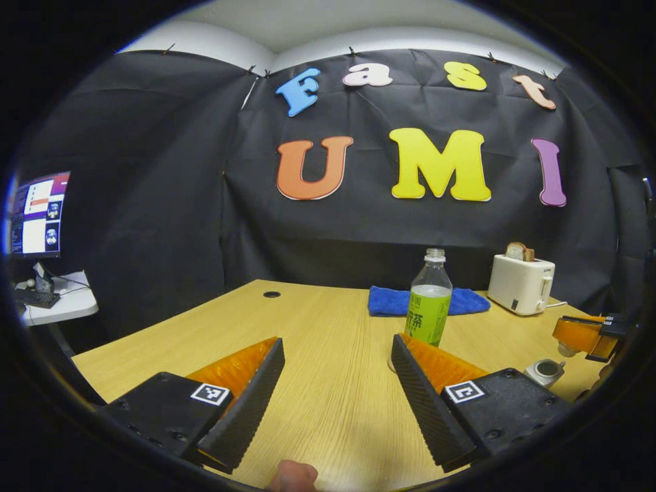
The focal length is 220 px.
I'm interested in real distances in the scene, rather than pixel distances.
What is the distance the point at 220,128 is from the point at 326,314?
36.87 inches

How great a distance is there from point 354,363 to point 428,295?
0.527 ft

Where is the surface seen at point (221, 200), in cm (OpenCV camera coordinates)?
(-42.7, -20.8, 78.7)

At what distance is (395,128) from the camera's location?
62.6cm

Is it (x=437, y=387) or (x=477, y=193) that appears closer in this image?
(x=437, y=387)

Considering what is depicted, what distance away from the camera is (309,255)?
0.713m

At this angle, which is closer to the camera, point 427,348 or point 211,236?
point 427,348

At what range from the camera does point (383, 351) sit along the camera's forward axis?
1.029 feet

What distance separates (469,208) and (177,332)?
0.822m

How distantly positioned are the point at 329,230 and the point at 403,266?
10.28 inches

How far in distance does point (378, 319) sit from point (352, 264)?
0.842 ft

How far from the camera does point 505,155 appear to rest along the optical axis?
49.5cm

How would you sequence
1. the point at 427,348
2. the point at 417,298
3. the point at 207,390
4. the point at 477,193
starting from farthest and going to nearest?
the point at 477,193
the point at 417,298
the point at 427,348
the point at 207,390

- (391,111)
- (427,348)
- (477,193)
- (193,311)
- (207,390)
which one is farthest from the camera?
(391,111)

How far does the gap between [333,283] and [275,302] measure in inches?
8.97

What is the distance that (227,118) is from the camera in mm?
767

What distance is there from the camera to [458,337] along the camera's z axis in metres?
0.326

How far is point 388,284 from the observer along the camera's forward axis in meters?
0.649

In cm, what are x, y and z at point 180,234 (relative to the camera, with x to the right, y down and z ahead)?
(-53.1, -4.9, 65.4)

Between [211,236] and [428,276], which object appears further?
[211,236]

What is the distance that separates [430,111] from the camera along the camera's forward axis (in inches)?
22.90

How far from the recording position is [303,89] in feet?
2.581

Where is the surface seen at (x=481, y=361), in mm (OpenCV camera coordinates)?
(240, 206, 234)
